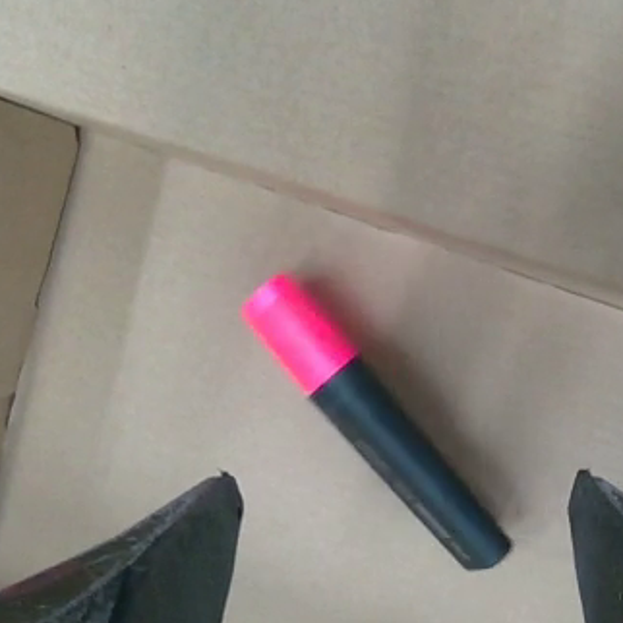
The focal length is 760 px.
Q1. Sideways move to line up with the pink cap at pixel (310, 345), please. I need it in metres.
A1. Left 0.028 metres.

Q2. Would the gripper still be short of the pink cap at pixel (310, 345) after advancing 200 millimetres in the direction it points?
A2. No.

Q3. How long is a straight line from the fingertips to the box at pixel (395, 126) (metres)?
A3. 0.074 metres.

